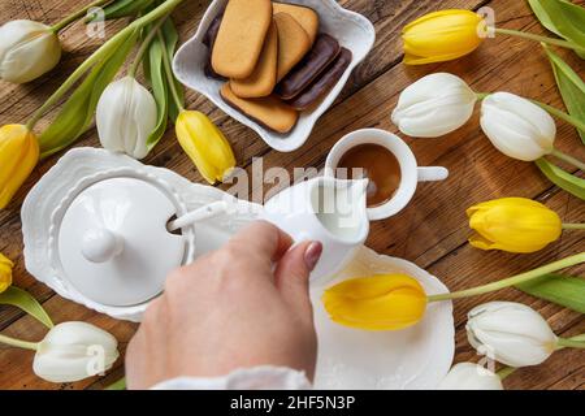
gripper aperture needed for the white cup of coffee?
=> 62mm
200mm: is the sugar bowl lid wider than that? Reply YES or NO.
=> NO
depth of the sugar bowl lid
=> 736mm
